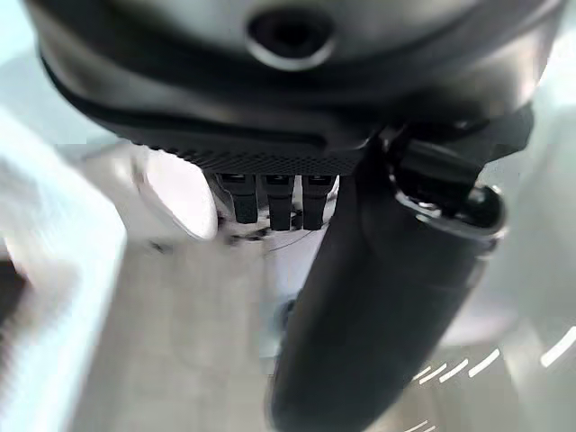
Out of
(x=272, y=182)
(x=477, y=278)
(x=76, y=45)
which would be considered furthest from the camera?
(x=272, y=182)

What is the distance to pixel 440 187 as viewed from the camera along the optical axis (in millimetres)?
61

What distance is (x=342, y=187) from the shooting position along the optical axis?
7.8 cm

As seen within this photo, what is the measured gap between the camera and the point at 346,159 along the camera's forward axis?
70mm

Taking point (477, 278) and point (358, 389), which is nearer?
point (477, 278)

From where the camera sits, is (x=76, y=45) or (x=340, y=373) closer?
(x=76, y=45)

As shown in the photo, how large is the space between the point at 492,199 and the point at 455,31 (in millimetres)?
40

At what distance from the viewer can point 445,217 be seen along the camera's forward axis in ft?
0.20

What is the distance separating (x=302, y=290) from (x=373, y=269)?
0.03 meters

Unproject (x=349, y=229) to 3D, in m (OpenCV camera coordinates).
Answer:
(0.013, 0.001, 0.071)

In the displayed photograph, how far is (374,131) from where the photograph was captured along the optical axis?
57 millimetres

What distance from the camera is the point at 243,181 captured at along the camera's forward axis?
0.13m

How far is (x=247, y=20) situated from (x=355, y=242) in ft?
0.16

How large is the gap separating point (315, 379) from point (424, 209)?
65 millimetres

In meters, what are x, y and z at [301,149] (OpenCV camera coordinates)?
(0.000, -0.018, 0.063)

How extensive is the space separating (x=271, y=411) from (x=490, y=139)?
0.12 metres

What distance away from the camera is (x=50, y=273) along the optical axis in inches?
11.18

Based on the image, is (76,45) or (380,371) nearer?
(76,45)

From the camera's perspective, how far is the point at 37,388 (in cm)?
23.5

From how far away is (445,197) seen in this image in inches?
2.44

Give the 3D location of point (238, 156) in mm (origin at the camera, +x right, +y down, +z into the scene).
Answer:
(-16, -18, 70)

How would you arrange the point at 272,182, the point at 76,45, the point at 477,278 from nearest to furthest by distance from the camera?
the point at 76,45
the point at 477,278
the point at 272,182
